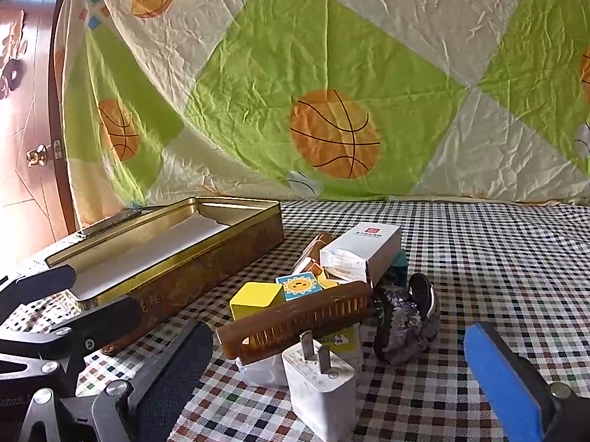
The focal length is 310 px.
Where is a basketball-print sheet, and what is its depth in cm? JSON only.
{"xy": [282, 45], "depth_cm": 45.6}
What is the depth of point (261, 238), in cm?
36.3
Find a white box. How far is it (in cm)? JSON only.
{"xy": [362, 254], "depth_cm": 22.5}
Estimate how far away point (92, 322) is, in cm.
9.9
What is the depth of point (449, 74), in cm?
43.7
